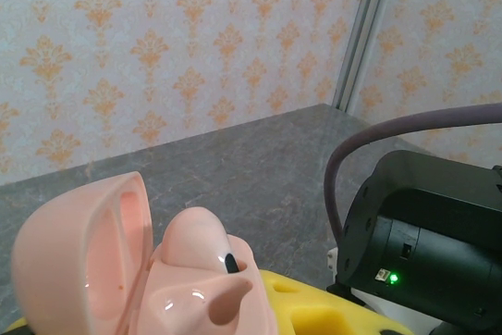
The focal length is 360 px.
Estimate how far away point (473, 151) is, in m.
0.657
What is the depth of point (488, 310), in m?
0.147
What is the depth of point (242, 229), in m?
0.445
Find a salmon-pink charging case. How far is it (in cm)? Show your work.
Location: (189, 319)
Edges: (12, 273), (258, 273)
Size in pixels = 258 - 12 = 246 px
Actual size: about 4.2 cm
Depth = focal length * actual size / size in pixels = 360 * 4.2 / 246 = 6.1 cm
